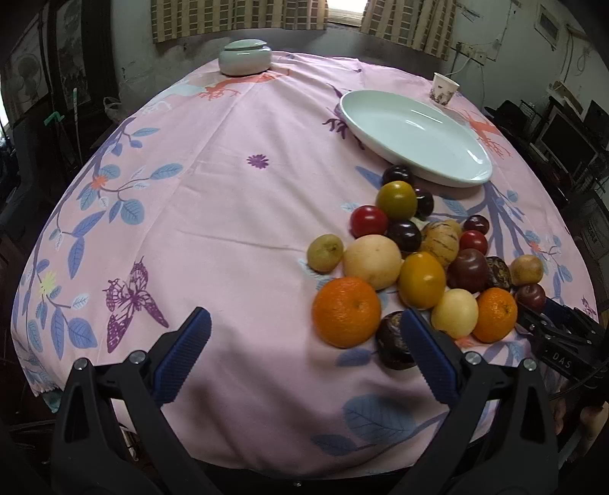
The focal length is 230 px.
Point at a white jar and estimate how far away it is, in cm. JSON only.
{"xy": [242, 57], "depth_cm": 40.9}
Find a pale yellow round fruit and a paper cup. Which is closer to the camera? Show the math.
Pale yellow round fruit: pixel (373, 258), depth ~ 15.5 cm
Paper cup: pixel (442, 88), depth ~ 40.9 cm
Comparison: 15.5 < 40.9
Answer: pale yellow round fruit
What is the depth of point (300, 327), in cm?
14.9
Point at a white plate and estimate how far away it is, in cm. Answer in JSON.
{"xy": [402, 129], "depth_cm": 32.1}
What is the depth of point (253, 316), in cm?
15.1
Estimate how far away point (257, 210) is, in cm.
20.7
